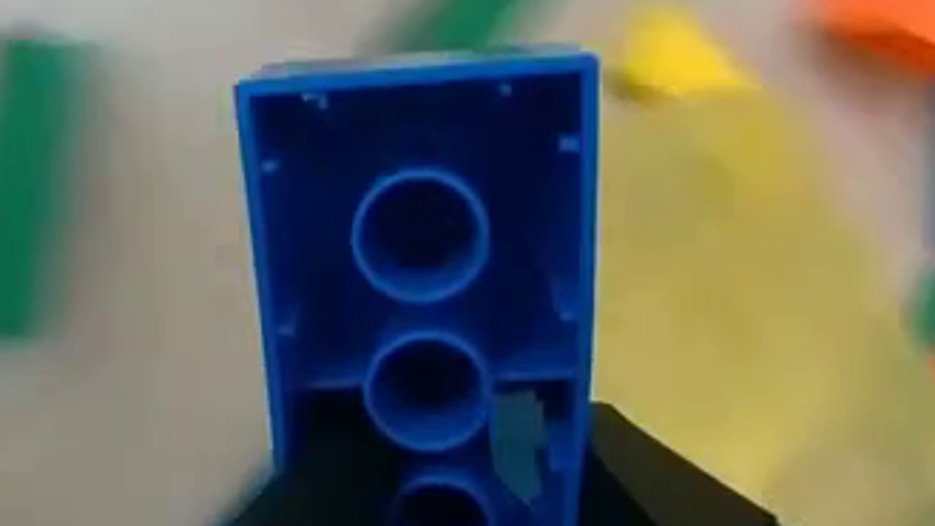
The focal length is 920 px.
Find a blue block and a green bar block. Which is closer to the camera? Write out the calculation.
Blue block: at (419, 163), depth ≈ 8.4 cm
Green bar block: at (32, 83), depth ≈ 22.3 cm
Depths: 8.4 < 22.3
Closer to the camera: blue block
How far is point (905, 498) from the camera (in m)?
0.34
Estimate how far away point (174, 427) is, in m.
0.26
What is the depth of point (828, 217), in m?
0.34
